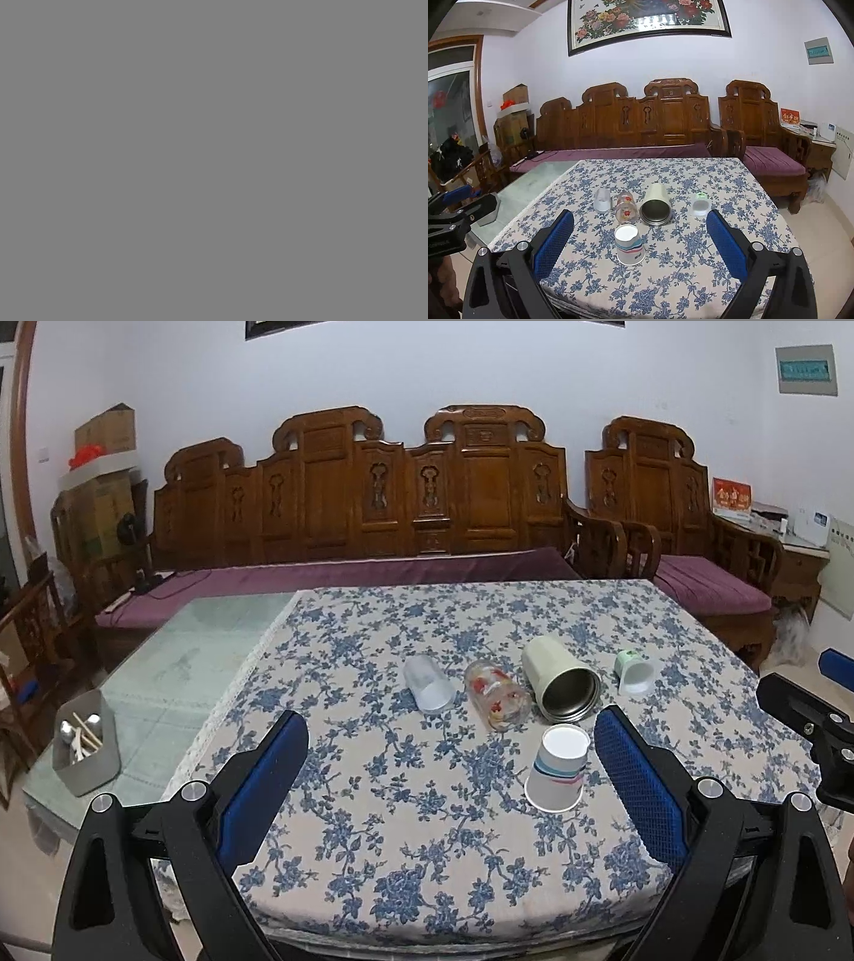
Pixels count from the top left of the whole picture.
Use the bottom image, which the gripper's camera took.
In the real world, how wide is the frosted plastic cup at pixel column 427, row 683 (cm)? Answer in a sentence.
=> For the frosted plastic cup at pixel column 427, row 683, the width is 5.6cm.
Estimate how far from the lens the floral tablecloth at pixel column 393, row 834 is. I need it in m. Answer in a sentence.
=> From where the picture was taken, the floral tablecloth at pixel column 393, row 834 is about 0.346m away.
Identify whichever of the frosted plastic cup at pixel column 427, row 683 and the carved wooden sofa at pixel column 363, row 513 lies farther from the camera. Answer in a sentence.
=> Given the frosted plastic cup at pixel column 427, row 683 and the carved wooden sofa at pixel column 363, row 513, the farther one from the lens is the carved wooden sofa.
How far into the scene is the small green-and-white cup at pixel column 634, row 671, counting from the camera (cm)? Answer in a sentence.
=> Seen from the camera, the small green-and-white cup at pixel column 634, row 671 lies at a depth of 53.2cm.
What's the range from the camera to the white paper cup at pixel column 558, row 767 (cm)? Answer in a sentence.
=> The white paper cup at pixel column 558, row 767 sits 34.1cm from the camera.
